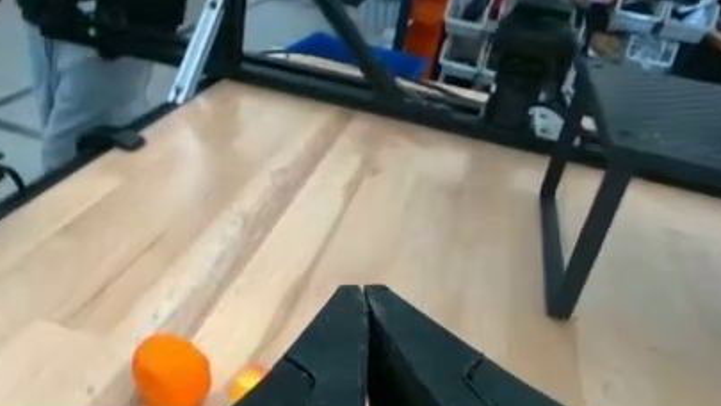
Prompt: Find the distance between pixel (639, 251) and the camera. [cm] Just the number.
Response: 54.1

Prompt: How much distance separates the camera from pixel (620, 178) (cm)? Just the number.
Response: 37.1

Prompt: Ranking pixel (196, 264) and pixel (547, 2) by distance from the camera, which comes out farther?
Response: pixel (547, 2)

